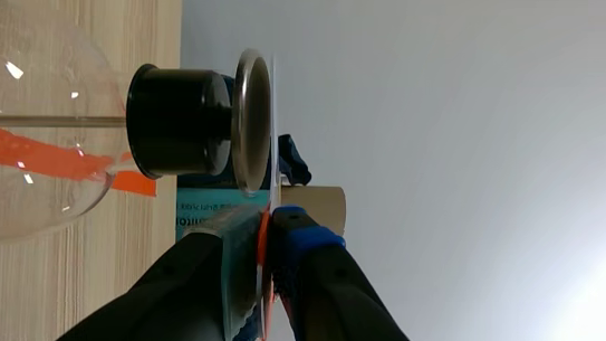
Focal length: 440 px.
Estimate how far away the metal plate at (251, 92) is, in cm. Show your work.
Actual span ≈ 4.4 cm
Edges: (248, 192), (254, 51)
Span in the image = √((254 − 248)² + (192 − 51)²) = 141 px
Depth = focal length × actual span ÷ span in the image = 440 × 4.4 ÷ 141 = 13.7 cm
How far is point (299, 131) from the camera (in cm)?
108.4
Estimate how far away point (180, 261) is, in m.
0.09
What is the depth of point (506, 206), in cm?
118.8
